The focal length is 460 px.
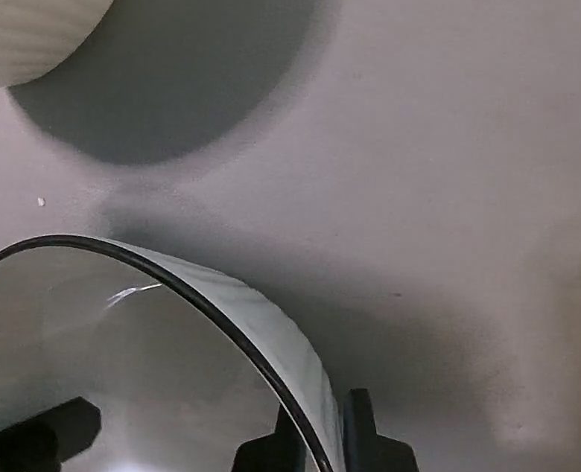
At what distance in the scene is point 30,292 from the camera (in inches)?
4.85

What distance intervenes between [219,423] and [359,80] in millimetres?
124

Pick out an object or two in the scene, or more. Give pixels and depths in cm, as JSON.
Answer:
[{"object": "tilted white bowl", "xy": [116, 388], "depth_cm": 14.8}]

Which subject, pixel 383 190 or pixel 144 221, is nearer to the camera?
pixel 383 190

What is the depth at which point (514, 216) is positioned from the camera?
0.437 feet

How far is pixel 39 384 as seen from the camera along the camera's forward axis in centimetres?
12.9

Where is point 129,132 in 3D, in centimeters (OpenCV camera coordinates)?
(-6.0, -3.9, 16.3)

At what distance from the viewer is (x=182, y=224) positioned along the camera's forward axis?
159 mm

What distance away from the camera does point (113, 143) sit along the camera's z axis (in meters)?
0.165

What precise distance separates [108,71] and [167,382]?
11.9 cm

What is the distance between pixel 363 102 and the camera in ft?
0.467

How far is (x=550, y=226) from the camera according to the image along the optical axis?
13.0 cm

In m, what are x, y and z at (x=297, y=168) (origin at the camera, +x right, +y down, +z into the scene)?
(0.002, -0.022, 0.149)

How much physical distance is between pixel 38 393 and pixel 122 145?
0.305 feet

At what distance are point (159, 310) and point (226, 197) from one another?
0.045m

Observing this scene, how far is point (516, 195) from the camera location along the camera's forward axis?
0.133 meters

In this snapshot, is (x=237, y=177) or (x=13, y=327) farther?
(x=237, y=177)
